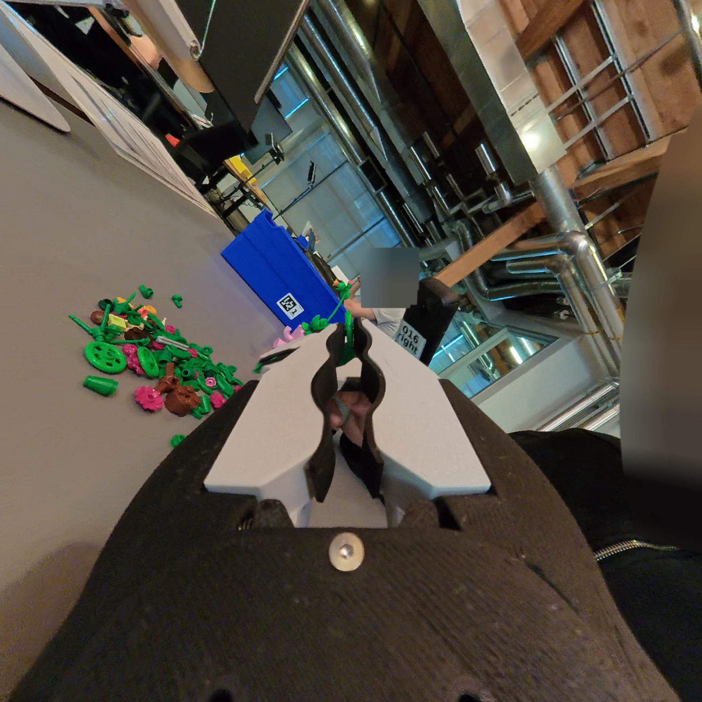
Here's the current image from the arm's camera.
please estimate depth for the spot at <530, 393>
Answer in m. Number only.
3.08
From where the camera sits, does the spot at <634, 562> lie nearer than the spot at <29, 569>?
No
Find how much deeper the spot at <630, 163> is than the spot at <363, 447> in this image. Answer in m. Number only.
1.83
Find the depth of the spot at <609, 316>. Answer in m. Number only.
2.40
In this picture, how far from the camera is the spot at <302, 234> (m)? Number only.
2.52
Please determine how far apart the spot at <530, 393> and the spot at <630, 163> are. Answer in m. Number only.
2.05
what is distance between the spot at <363, 447> and the spot at <29, 569>
Answer in m. Number only.
0.29
